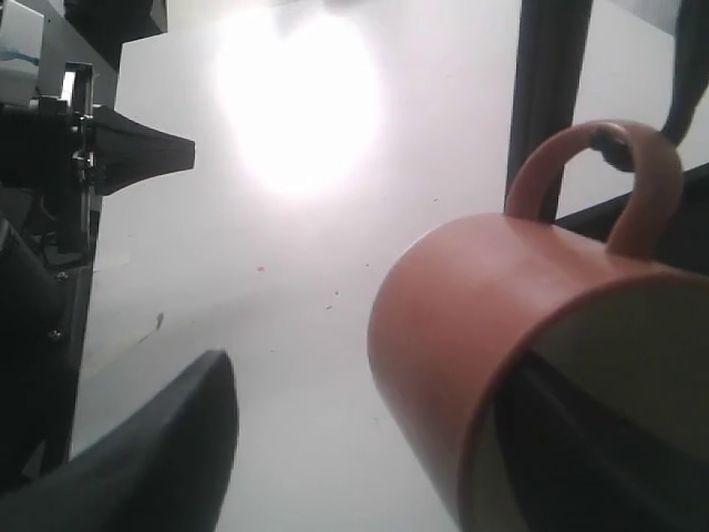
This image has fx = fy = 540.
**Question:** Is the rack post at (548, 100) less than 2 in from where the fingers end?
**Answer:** Nope.

